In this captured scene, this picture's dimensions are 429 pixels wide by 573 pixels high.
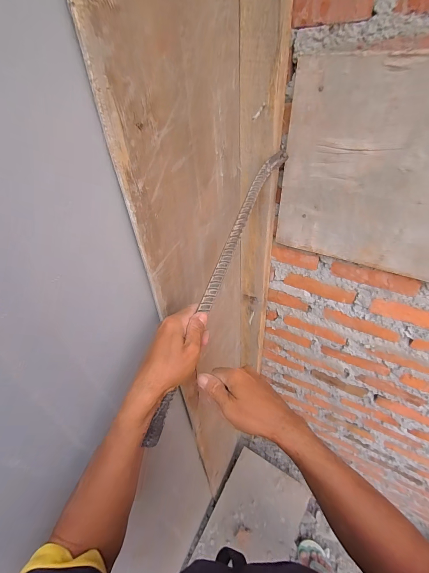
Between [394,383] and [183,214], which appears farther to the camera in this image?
[394,383]

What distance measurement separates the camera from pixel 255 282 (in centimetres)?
63.5

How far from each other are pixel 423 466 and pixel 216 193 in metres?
0.934

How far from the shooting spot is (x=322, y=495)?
0.983 feet

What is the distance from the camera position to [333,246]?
20.19 inches

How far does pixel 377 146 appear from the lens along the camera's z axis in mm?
386

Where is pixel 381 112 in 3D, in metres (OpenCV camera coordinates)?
(0.221, -0.231, 0.363)

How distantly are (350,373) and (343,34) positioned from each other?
0.679m

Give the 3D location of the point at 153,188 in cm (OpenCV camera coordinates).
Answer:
(-6.8, -11.0, 30.8)

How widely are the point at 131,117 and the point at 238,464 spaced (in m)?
1.199

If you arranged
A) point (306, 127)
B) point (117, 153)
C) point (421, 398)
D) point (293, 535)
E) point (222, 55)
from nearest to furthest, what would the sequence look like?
point (117, 153), point (222, 55), point (306, 127), point (421, 398), point (293, 535)

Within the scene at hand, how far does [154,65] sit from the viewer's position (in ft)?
0.857

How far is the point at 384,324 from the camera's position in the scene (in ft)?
1.867

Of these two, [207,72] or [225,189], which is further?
[225,189]

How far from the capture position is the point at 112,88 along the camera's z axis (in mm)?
230

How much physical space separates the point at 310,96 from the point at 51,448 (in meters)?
0.569

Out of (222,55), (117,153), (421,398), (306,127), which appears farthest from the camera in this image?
(421,398)

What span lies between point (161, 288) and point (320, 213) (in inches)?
12.41

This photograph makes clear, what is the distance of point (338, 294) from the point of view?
58.5 cm

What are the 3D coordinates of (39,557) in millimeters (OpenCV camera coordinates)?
(-172, 267, 268)

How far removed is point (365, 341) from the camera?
24.32 inches

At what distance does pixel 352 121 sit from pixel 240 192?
19.8 cm

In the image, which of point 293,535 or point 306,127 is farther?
point 293,535
